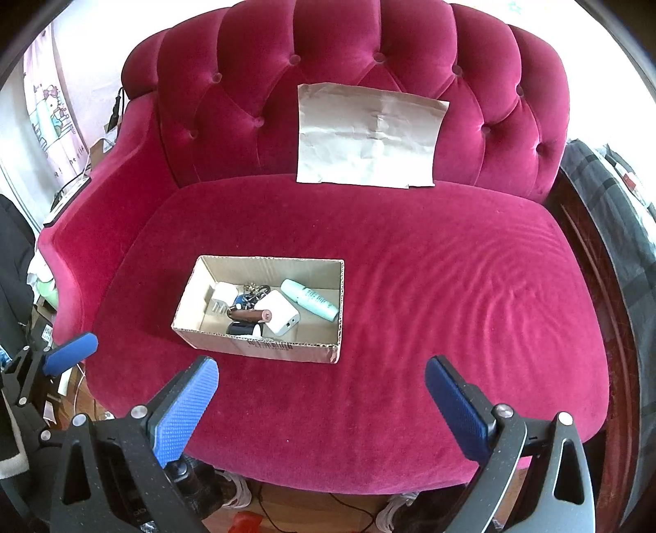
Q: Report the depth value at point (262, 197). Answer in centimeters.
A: Looks like 51.5 cm.
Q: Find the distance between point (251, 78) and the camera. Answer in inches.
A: Around 16.1 in.
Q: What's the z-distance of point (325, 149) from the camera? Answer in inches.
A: Estimated at 20.0 in.
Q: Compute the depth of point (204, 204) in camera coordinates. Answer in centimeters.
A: Roughly 52.0 cm.
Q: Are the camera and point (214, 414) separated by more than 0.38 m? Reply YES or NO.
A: NO
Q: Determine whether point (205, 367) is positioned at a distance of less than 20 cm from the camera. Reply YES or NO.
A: YES
